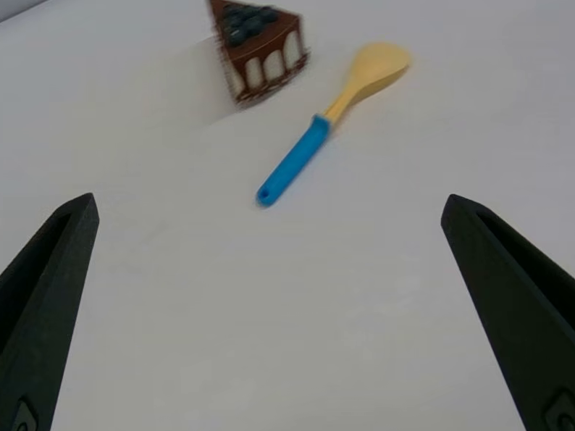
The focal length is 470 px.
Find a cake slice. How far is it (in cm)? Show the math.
Position in the image: (258, 30)
Edge pixels: (219, 52), (301, 33)
Span in pixels = sqrt((301 - 219)^2 + (52 - 33)^2) = 84 px
Actual span: about 6.7 cm
Depth = focal length * actual span / span in pixels = 470 * 6.7 / 84 = 37.5 cm
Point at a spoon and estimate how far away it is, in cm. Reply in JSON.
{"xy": [381, 61], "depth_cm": 35.9}
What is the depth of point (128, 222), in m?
0.352
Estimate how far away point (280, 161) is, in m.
0.350
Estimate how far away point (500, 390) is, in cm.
25.3
